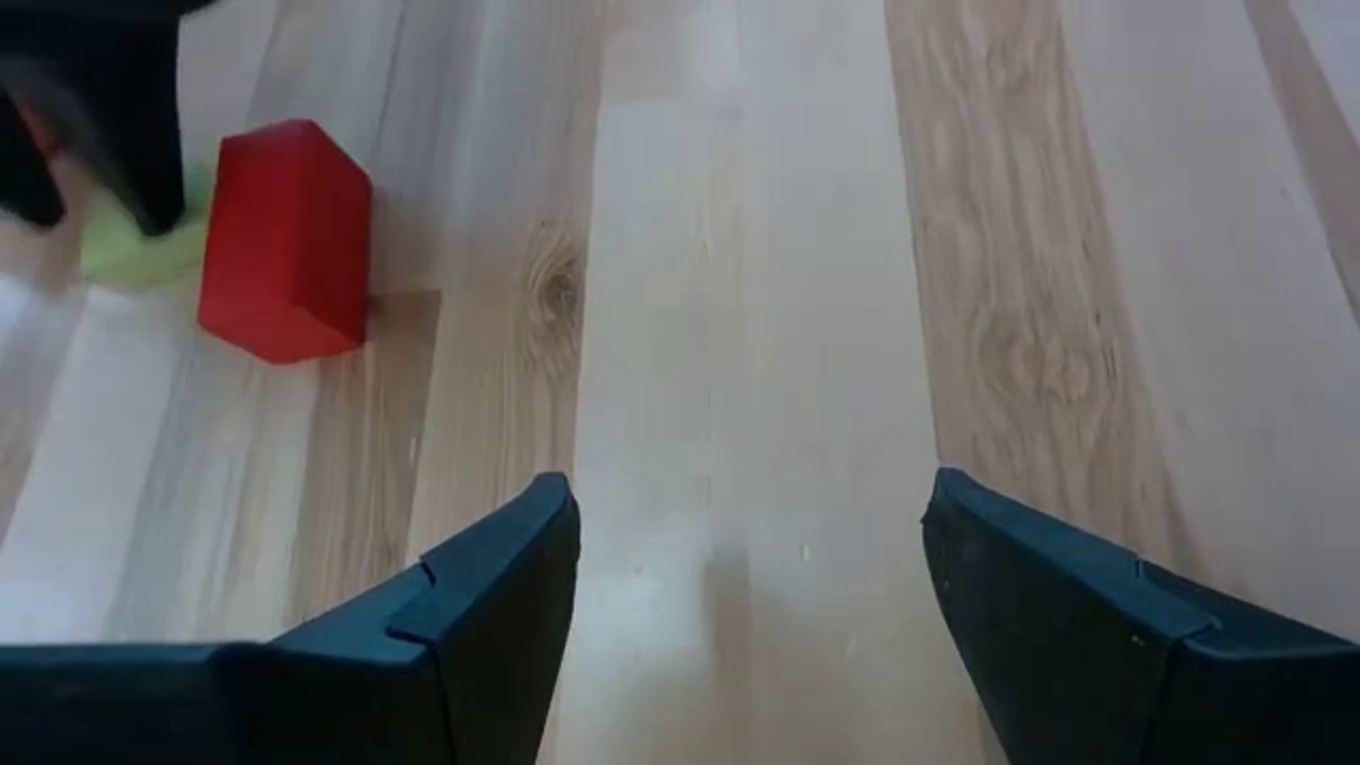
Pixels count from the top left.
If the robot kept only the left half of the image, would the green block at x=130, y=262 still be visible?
yes
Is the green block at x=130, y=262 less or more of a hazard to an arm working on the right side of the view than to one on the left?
less
